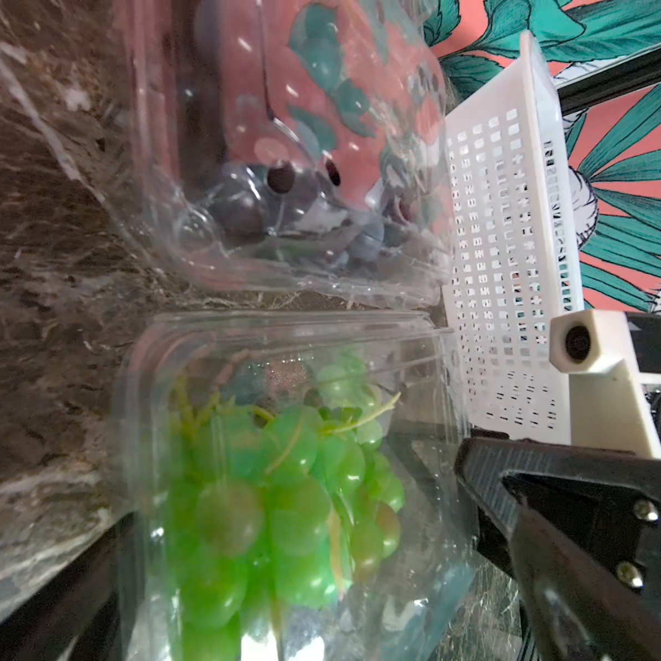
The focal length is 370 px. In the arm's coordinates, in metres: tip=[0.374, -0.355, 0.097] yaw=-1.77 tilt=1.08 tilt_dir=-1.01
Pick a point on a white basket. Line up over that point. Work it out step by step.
White basket: at (514, 285)
Where the gripper would land: (164, 488)
Error right in the image ≈ 0.249 m
Error up in the image ≈ 0.116 m
Image right, in the arm's axes = (cos(yaw), sin(yaw)) = (cos(-1.77), sin(-1.77)) = (-0.198, -0.980)
Image up, in the arm's axes = (-sin(yaw), cos(yaw)) = (0.980, -0.198)
Move = error right · image right + error up · image up = 0.249 · (-0.198, -0.980) + 0.116 · (0.980, -0.198) = (0.064, -0.267) m
Goal = tip + move = (0.374, -0.355) + (0.064, -0.267) = (0.438, -0.622) m
Distance to move = √(0.064² + (-0.267)²) = 0.275 m
Already lined up (within 0.02 m)? 0.275 ≥ 0.02, so no
